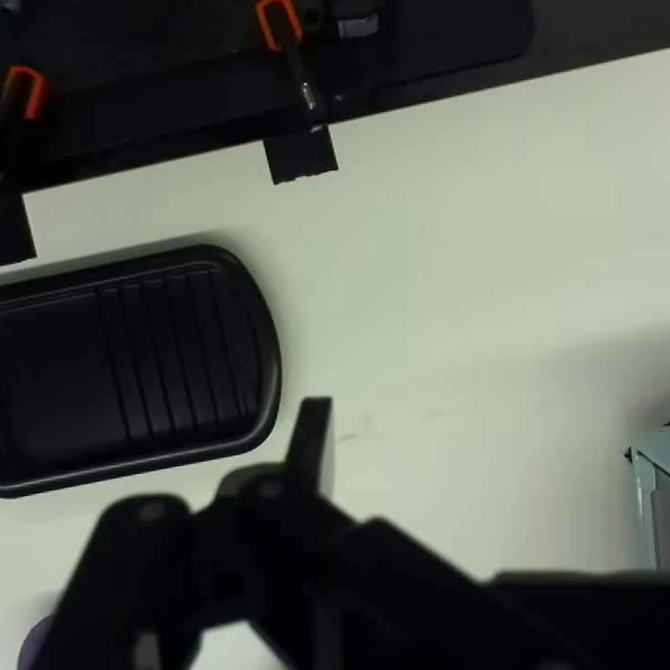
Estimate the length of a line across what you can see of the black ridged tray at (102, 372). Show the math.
True size: about 15.6 cm
Opposite edges: (84, 268), (127, 474)
Apparent size = sqrt((127 - 84)^2 + (474 - 268)^2) = 210 px
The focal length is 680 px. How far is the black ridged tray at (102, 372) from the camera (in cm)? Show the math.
Distance from the camera = focal length * true size / apparent size = 680 * 15.6 / 210 = 50.5 cm
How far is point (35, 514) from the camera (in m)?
0.533
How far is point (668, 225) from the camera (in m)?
0.499
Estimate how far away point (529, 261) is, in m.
0.504
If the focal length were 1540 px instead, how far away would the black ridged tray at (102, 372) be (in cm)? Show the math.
Distance from the camera = focal length * true size / apparent size = 1540 * 15.6 / 210 = 114.4 cm
